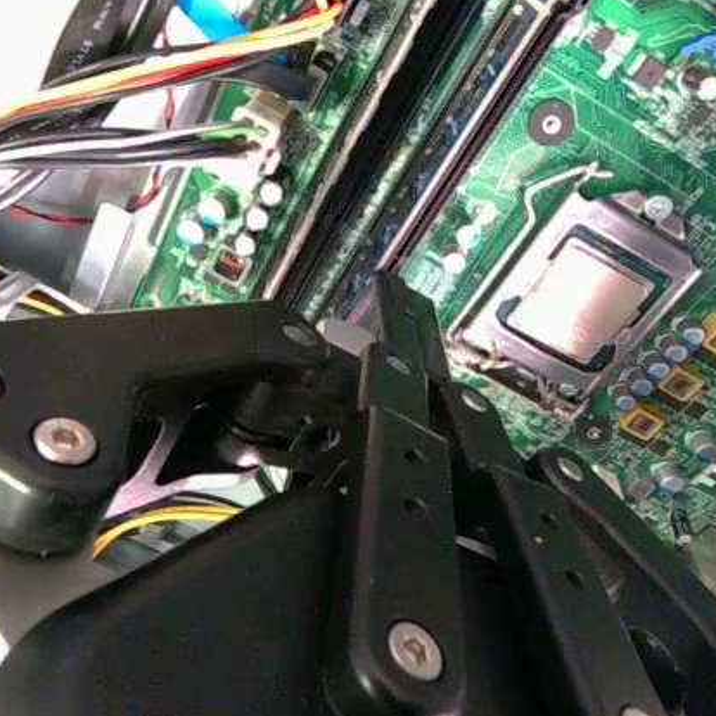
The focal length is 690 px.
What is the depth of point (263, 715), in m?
0.060
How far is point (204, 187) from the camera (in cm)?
20.1
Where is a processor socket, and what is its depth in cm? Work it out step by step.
Pixel: (571, 300)
Endpoints: (500, 380), (644, 218)
Apparent size = √((644 − 500)² + (380 − 218)²) = 217 px
Physical size ≈ 6.6 cm
Depth = focal length × physical size ÷ apparent size = 690 × 6.6 ÷ 217 = 21.0 cm
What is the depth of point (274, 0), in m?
0.171
